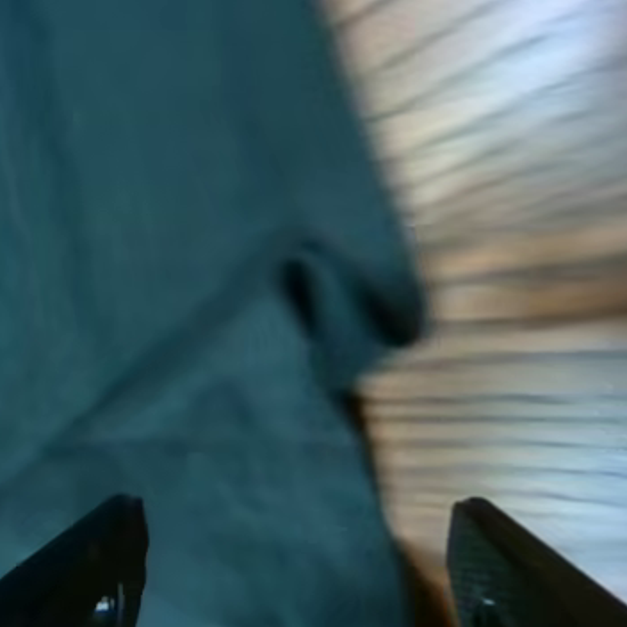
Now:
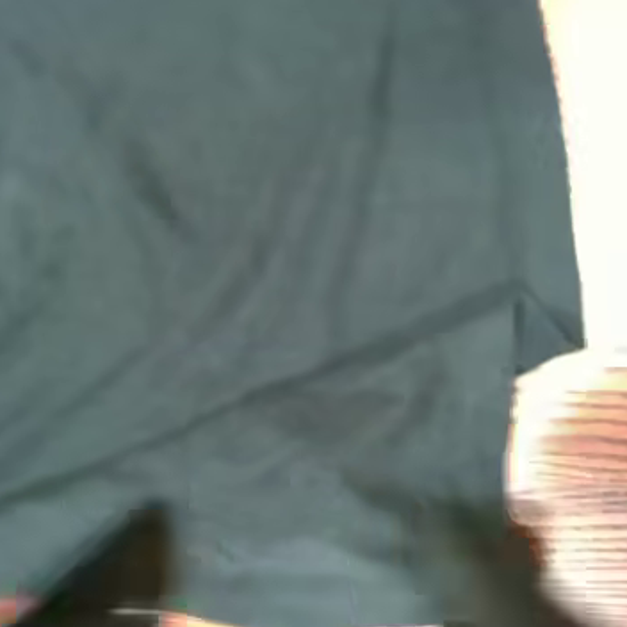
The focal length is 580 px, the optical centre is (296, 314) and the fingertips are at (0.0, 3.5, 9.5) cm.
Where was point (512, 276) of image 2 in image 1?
[282, 222]
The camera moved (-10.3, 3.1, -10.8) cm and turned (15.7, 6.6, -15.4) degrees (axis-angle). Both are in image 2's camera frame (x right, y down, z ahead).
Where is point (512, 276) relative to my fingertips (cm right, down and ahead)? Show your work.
In image 1: (282, 222)
Lens distortion: small
Corrected for the turn = (282, 222) rotated by (-15.7, -6.6, 15.4) degrees = (219, 371)
Disparity in x = 219 - 512 = -293 px
Pixels from centre = 219 - 296 = -77 px
Depth = (focal length * move right - pixels from centre * move ahead) / disparity = (580 * (-10.3) - (-77) * (-10.8)) / (-293) = (-5974 - 831.6) / (-293) = -6805.6 / (-293) = 23.2 cm
Right of the camera = (x - centre x) * depth / focal length = (512 - 296) * 23.2 / 580 = 8.6 cm
Down from the camera = (y - centre y) * depth / focal length = (276 - 314) * 23.2 / 580 = -1.5 cm
From the fingertips = (right, down, depth) - fingertips = (8.6, -1.5, 23.2) - (0.0, 3.5, 9.5) = (8.6, -5.0, 13.7) cm
Between the fingers? no
